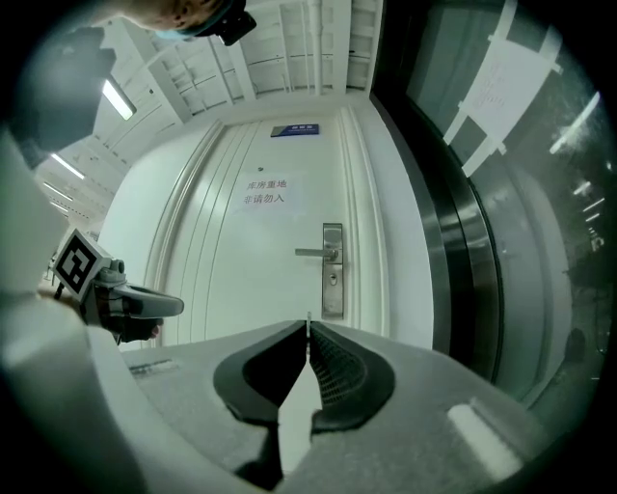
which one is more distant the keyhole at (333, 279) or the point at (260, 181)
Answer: The point at (260, 181).
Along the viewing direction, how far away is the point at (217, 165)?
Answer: 71.2 cm.
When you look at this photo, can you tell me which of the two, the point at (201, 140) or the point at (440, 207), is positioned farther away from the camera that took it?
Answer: The point at (201, 140).
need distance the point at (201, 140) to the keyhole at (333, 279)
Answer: 121.1 cm.
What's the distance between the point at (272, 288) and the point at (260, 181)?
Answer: 48.0 cm.
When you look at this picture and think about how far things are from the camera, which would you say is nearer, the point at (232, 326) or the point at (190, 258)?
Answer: The point at (232, 326).
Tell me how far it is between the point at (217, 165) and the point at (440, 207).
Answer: 111.0 cm.
